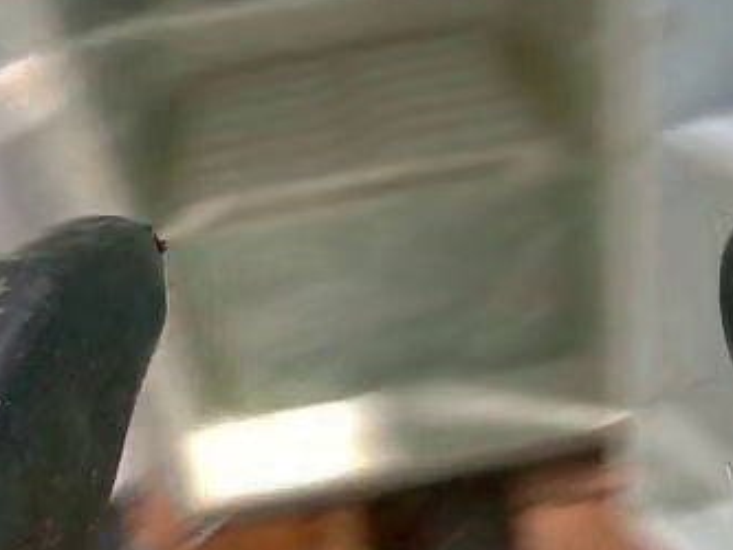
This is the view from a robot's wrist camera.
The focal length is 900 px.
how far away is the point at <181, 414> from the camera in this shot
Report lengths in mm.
769 millimetres.

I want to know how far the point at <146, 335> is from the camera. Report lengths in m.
Maybe 0.101 metres.

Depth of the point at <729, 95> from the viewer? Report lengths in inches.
Somewhere near 17.9 inches.

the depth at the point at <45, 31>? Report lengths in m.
About 0.550 metres.

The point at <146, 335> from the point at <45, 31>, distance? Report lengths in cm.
~50.7 centimetres

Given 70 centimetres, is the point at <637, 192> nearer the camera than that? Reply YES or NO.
YES

